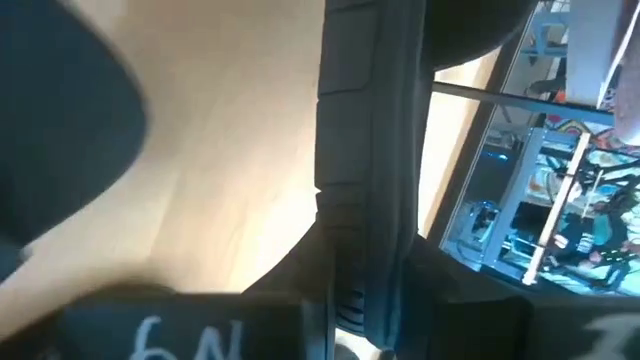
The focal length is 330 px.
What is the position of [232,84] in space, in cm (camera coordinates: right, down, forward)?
(-4.7, -5.2, 17.5)

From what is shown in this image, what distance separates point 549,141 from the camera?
2506mm

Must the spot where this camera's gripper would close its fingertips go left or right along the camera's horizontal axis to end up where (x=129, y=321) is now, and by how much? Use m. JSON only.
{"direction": "left", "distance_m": 0.032}

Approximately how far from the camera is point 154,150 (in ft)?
0.508

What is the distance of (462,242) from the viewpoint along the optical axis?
9.580 feet

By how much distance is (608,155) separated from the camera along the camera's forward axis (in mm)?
2545

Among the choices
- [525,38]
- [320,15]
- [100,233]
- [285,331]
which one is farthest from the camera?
[525,38]

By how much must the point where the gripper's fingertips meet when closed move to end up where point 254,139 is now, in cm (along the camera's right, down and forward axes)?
(-5.0, -4.3, 8.7)

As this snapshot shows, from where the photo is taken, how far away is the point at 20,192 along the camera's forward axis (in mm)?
121

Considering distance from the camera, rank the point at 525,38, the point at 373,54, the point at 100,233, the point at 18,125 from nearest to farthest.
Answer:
the point at 373,54
the point at 18,125
the point at 100,233
the point at 525,38

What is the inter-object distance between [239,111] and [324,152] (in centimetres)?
11.1

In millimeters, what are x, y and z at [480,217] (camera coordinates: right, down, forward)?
(1400, 319, 2830)

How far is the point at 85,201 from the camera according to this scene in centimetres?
13.6

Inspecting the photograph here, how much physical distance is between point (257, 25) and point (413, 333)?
0.167m

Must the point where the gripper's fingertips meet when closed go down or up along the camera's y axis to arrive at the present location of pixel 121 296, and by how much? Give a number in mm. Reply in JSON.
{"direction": "down", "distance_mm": 40}

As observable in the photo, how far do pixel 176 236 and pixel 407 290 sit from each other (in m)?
0.144

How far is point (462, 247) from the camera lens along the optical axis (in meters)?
2.913

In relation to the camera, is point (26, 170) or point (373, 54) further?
point (26, 170)

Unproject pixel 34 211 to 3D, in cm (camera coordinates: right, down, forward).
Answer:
(-11.0, 1.2, 12.4)

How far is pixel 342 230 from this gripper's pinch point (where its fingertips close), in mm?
24

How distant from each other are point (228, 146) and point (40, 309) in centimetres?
11.1

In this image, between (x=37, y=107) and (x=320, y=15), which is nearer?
(x=37, y=107)

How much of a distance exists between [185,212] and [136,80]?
71mm

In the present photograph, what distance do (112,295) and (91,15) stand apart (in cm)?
12.6

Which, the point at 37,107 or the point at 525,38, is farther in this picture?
the point at 525,38

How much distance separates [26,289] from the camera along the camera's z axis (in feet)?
0.439

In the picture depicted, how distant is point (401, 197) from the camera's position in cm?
8.0
